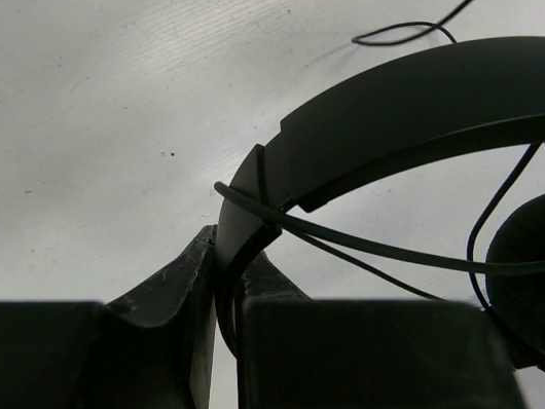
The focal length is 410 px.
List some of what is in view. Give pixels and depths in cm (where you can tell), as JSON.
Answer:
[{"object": "thin black cord", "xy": [405, 254]}, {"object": "headband", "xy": [405, 117], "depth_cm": 7.2}]

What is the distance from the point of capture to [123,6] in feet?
0.82

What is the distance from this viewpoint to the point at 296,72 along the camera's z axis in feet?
0.95

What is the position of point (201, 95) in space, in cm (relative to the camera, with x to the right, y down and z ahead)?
(-5.0, -7.7, 27.8)

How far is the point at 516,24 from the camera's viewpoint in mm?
325

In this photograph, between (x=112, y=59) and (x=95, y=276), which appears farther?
(x=95, y=276)

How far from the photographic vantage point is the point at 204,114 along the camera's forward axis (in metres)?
0.28

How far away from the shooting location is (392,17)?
0.30m

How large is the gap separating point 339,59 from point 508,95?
0.799ft

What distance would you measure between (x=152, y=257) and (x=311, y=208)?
24.6cm

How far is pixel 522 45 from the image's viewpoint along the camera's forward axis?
78mm

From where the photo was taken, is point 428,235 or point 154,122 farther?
point 428,235

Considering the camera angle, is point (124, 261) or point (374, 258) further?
point (374, 258)

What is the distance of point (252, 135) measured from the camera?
0.29 metres

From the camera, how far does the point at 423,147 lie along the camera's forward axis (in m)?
0.07

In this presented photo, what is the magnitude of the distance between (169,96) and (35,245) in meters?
0.14

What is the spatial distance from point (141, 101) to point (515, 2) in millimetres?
296

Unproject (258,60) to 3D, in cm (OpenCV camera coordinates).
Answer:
(-1.0, -10.2, 28.1)
